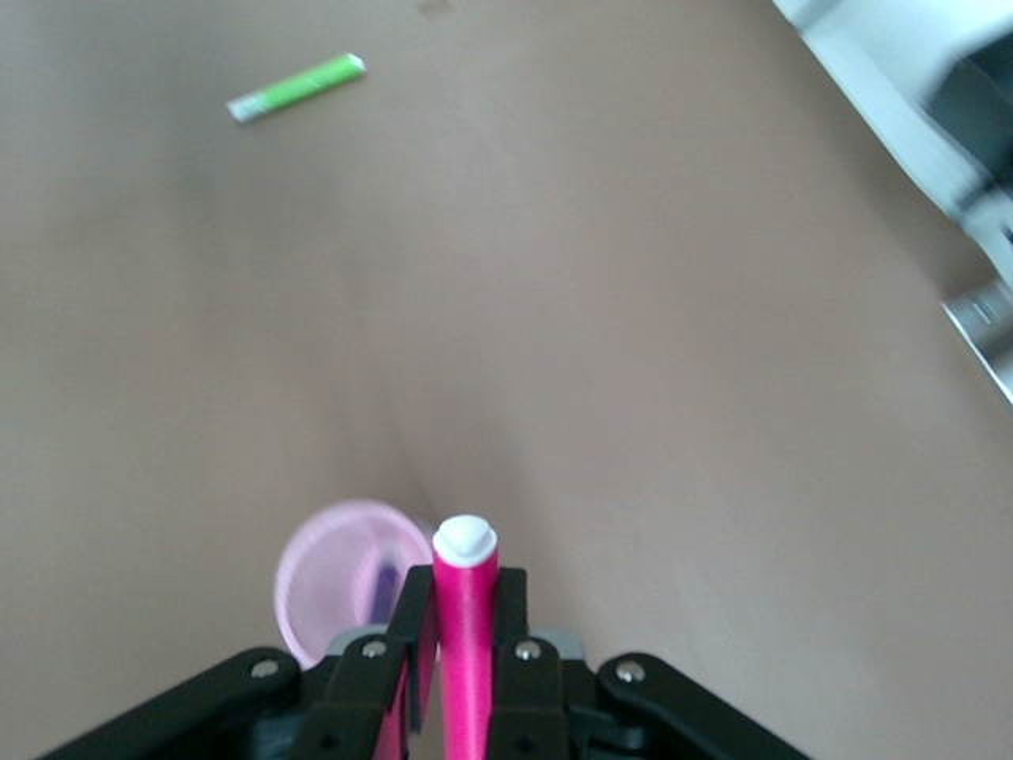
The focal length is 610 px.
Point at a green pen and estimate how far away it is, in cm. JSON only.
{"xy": [298, 89], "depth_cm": 58.4}
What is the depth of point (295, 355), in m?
0.49
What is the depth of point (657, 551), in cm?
39.8
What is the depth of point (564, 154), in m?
0.52
